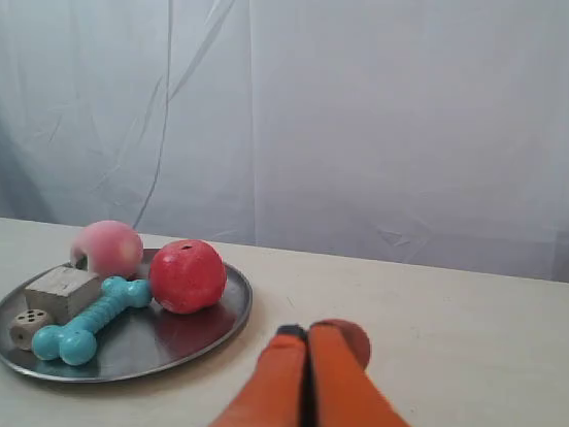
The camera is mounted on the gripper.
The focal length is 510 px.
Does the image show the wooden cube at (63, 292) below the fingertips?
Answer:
no
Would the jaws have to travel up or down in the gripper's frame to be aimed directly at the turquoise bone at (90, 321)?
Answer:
down
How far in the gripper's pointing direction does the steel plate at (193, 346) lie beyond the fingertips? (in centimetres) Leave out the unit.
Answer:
32.7
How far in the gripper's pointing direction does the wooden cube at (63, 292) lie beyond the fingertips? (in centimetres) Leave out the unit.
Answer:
34.2
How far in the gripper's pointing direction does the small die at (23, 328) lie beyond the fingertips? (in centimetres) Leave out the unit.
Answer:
31.1
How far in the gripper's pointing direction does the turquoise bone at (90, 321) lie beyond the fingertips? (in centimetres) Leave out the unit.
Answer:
33.0
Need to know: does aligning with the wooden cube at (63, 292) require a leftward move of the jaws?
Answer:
yes
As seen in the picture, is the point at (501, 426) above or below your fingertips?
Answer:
below
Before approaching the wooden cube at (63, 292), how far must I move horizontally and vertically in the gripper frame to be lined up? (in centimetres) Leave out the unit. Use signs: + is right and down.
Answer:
(-23.3, 16.0)
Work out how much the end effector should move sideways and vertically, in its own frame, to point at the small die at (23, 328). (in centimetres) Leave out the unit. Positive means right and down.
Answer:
(-26.0, 18.1)
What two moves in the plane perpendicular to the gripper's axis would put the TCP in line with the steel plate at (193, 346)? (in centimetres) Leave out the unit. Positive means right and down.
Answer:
(-11.0, 21.3)
